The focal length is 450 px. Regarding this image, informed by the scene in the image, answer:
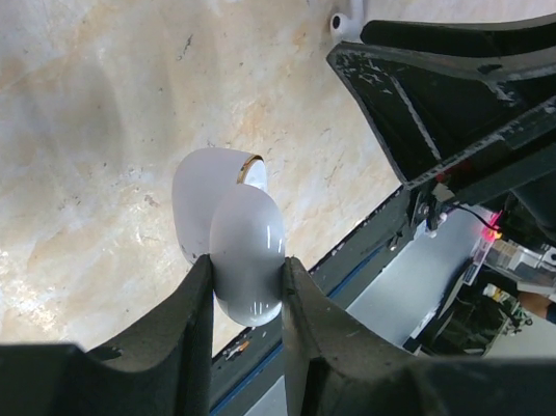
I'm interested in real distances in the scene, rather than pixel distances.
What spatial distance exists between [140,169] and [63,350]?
0.17 meters

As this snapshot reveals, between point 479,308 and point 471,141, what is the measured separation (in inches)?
261.99

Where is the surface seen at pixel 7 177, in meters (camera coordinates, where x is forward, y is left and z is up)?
(0.146, 0.092, 0.010)

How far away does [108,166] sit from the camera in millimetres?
176

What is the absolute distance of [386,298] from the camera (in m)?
0.60

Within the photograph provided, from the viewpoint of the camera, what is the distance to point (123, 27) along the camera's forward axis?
0.15 m

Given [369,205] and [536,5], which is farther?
[536,5]

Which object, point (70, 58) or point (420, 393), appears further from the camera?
point (70, 58)

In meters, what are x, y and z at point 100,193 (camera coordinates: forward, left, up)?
(0.179, 0.073, 0.006)

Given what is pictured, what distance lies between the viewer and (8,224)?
0.507 ft

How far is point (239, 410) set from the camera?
1.320 feet

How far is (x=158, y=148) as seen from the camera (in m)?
0.19

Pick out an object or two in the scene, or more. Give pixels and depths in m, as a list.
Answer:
- charging case (229,205): 0.130 m

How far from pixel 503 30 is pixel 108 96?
0.18 metres

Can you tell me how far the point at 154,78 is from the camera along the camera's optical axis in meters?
0.17

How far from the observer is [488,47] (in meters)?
0.22

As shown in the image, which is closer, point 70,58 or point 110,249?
point 70,58

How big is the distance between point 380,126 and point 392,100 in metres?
0.01
